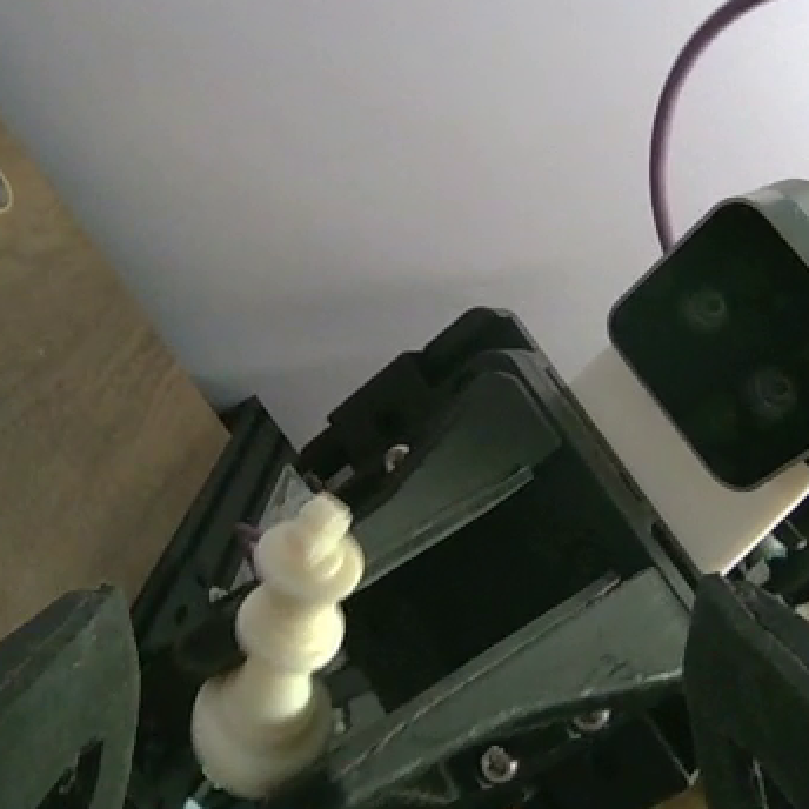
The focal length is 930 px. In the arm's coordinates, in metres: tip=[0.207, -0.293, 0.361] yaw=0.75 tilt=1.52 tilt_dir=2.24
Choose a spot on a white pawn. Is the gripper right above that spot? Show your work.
White pawn: pixel (264, 718)
Going straight down, the gripper lands: left of the image
Offset right in the image: about 0.014 m
Offset up in the image: about 0.013 m
Image right, in the arm's axes = (cos(yaw), sin(yaw)) = (cos(0.75), sin(0.75)) = (0.732, 0.682)
Image up, in the arm's axes = (-sin(yaw), cos(yaw)) = (-0.682, 0.732)
Move = offset right * image right + offset up * image up = 0.014 * (0.732, 0.682) + 0.013 * (-0.682, 0.732) = (0.001, 0.019) m
Goal = tip + move = (0.207, -0.293) + (0.001, 0.019) = (0.208, -0.274) m
Distance to move = sqrt(0.001^2 + 0.019^2) = 0.019 m
Lined up (within 0.02 m)? 0.019 < 0.02, so yes
